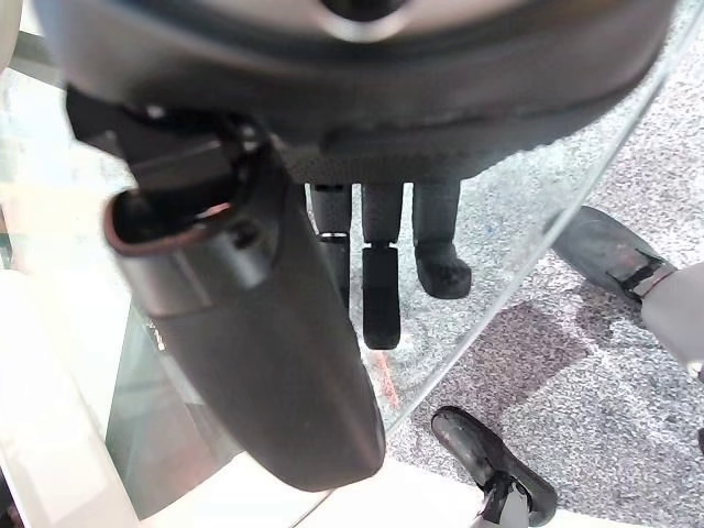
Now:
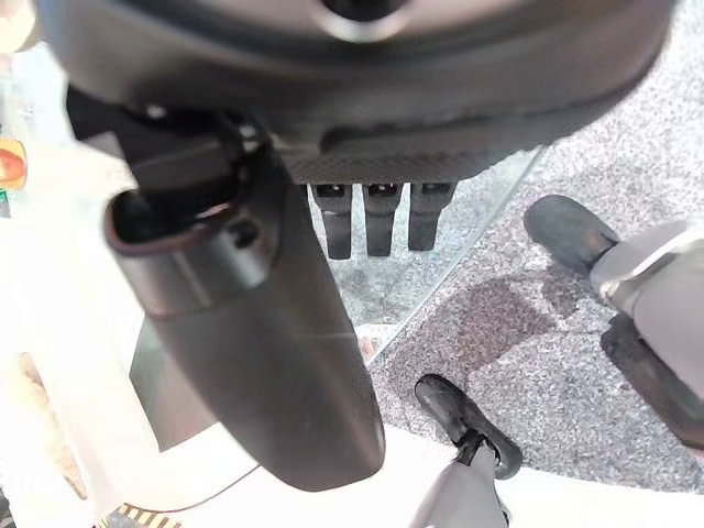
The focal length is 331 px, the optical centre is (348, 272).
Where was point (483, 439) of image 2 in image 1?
[512, 482]
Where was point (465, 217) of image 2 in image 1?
[476, 233]
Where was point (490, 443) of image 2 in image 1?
[520, 487]
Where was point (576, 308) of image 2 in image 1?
[610, 331]
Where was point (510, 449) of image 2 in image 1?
[543, 490]
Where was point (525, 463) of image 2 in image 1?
[561, 505]
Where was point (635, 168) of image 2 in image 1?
[667, 173]
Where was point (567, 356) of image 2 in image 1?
[602, 386]
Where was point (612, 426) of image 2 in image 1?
[658, 463]
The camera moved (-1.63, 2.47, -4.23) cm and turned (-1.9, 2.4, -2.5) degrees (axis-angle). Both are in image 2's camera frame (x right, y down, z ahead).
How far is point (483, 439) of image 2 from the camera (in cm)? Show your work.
In image 1: (512, 482)
Lens distortion: small
With the camera's turn undone = (512, 482) rotated by (1.9, -2.4, 2.5) degrees = (483, 470)
Disparity in y = 470 − 439 = 31 px
Pixels from centre = 470 − 272 = 198 px
Depth = (focal length × move down − pixels from centre × move ahead) ÷ disparity = (331 × 2.47 − 198 × (-4.23)) ÷ 31 = (817.57 − (-837.54)) ÷ 31 = 1655.11 ÷ 31 = 53.4 cm
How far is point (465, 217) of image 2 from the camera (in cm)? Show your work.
In image 1: (476, 233)
Lens distortion: small
With the camera's turn undone = (476, 233) rotated by (1.9, -2.4, 2.5) degrees = (463, 228)
Disparity in y = 228 − 217 = 11 px
Pixels from centre = 228 − 272 = -44 px
Depth = (focal length × move down − pixels from centre × move ahead) ÷ disparity = (331 × 2.47 − (-44) × (-4.23)) ÷ 11 = (817.57 − 186.12) ÷ 11 = 631.45 ÷ 11 = 57.4 cm
